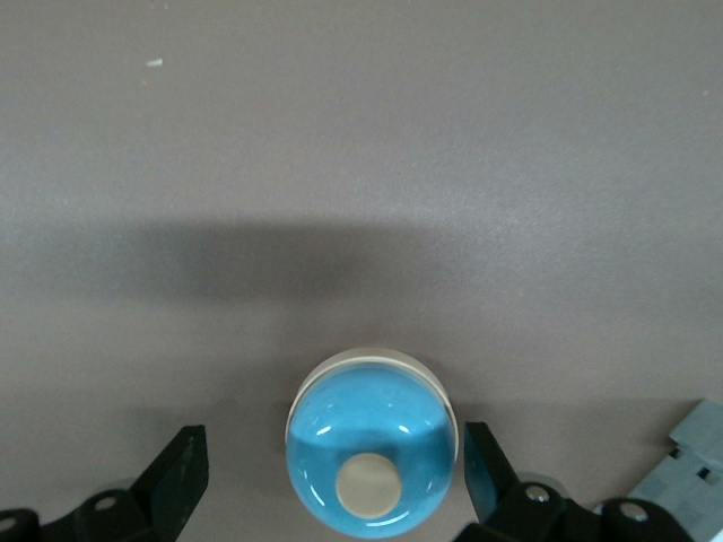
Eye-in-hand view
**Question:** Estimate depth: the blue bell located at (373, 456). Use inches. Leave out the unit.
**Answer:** 5.1

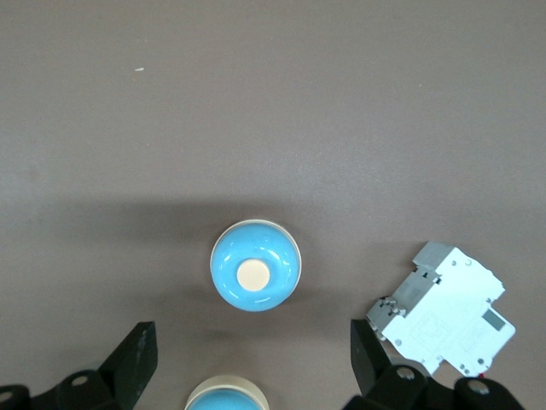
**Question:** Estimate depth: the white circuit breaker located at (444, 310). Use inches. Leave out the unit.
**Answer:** 8.1

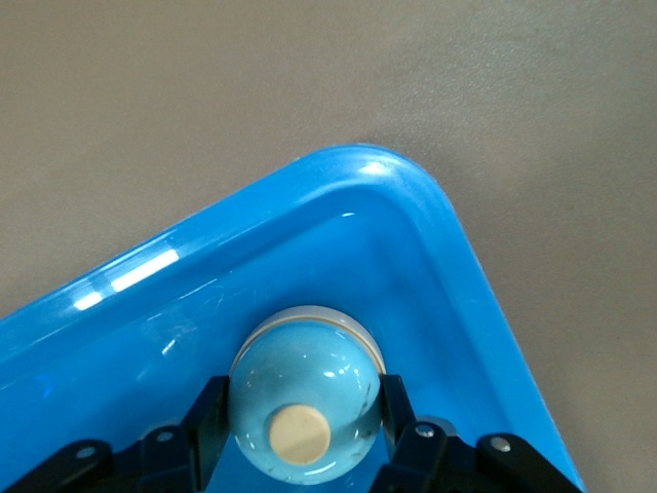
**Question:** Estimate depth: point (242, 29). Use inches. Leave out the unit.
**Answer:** 6.2

